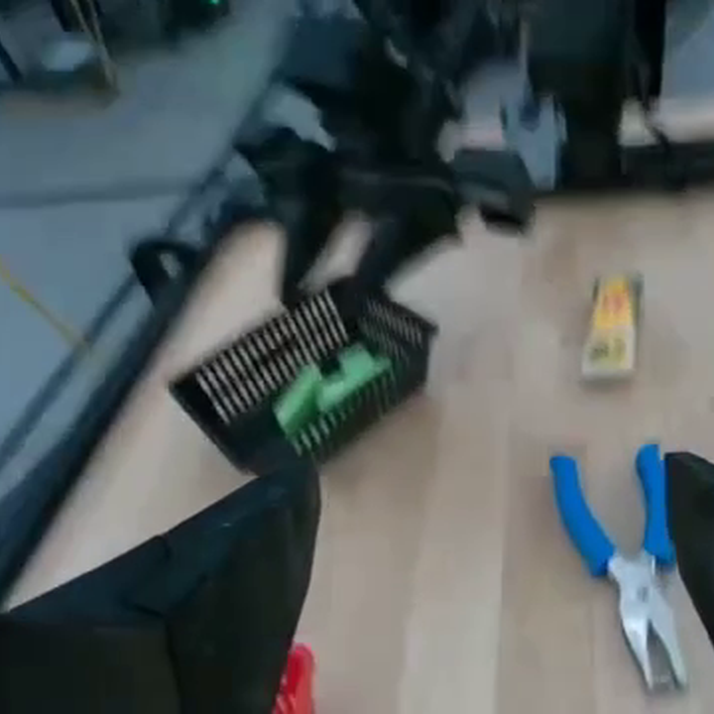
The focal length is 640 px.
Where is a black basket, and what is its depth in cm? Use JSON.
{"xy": [231, 387], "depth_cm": 45.7}
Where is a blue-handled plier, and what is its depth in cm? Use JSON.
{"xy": [645, 607], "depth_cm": 31.0}
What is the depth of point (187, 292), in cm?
58.3
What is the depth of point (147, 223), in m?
2.595
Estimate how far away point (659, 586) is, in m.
0.318
